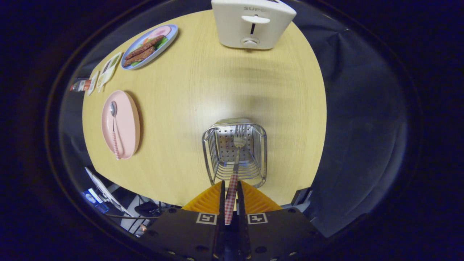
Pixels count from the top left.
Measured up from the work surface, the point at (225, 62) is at 0.0 cm.
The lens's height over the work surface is 24.1 cm.
